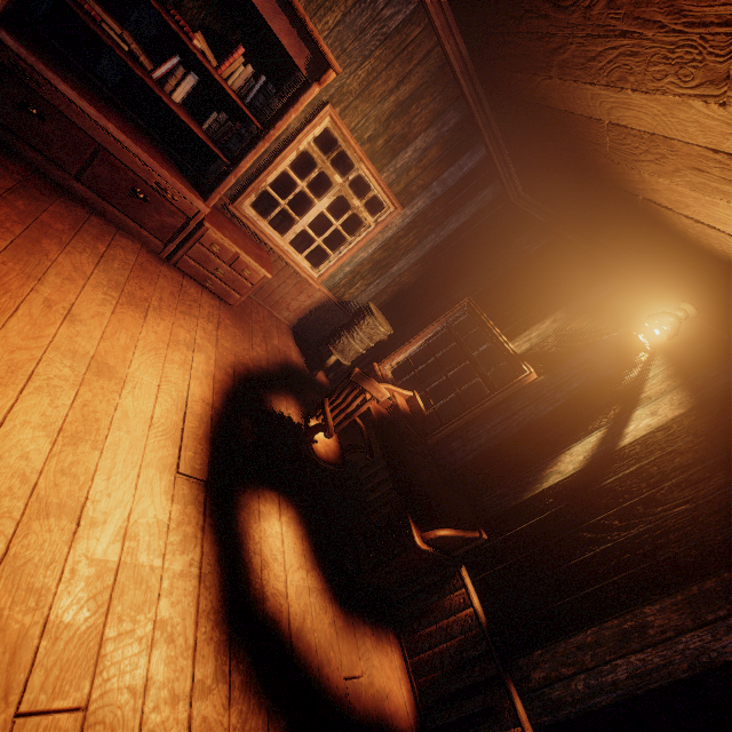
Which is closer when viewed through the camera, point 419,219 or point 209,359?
point 209,359

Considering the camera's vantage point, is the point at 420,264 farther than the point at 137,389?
Yes

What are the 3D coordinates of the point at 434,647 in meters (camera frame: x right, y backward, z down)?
(0.60, -3.23, 2.49)

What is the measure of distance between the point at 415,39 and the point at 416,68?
24cm

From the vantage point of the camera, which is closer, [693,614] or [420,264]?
[693,614]

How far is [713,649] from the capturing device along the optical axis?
2330 millimetres

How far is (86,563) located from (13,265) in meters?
2.11

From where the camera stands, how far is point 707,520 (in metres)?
2.62

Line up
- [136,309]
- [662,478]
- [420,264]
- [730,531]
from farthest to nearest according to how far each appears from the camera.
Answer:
1. [420,264]
2. [136,309]
3. [662,478]
4. [730,531]

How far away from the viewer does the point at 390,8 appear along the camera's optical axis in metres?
3.71

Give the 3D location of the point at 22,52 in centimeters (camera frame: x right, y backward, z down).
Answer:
(-268, -286, -245)

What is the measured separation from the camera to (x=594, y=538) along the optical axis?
2.96 metres

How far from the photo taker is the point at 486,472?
12.3 feet

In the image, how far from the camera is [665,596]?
257 centimetres

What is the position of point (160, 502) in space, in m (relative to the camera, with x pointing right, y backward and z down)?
(-1.33, -2.38, 0.89)

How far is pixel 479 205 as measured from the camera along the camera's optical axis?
537 centimetres

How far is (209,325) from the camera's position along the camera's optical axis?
407 cm

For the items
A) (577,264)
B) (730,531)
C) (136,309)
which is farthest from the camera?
(577,264)

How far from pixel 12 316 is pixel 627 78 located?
4282 millimetres

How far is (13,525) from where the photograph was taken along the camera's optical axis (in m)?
1.73

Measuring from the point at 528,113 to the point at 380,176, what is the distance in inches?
69.3

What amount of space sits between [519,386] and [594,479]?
3.75 ft

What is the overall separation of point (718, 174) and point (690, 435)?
1.90m
